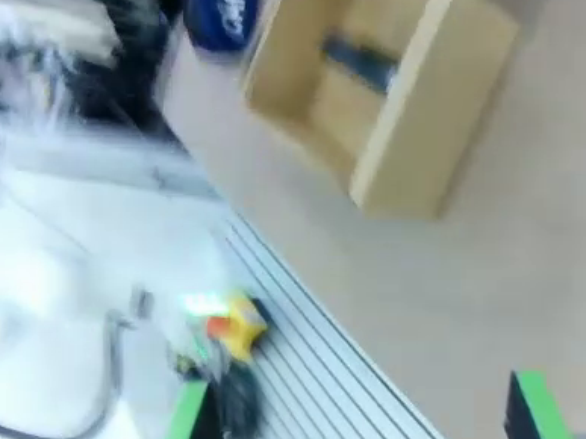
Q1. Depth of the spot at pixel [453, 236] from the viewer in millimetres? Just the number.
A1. 438

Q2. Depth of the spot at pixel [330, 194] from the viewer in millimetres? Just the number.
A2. 579

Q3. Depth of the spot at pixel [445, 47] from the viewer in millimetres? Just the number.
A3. 373

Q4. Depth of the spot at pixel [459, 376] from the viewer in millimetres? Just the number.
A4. 417

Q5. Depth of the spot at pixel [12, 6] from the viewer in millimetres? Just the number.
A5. 1658

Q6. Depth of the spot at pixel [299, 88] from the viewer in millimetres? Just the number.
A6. 600

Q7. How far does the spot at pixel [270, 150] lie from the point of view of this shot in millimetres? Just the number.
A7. 690

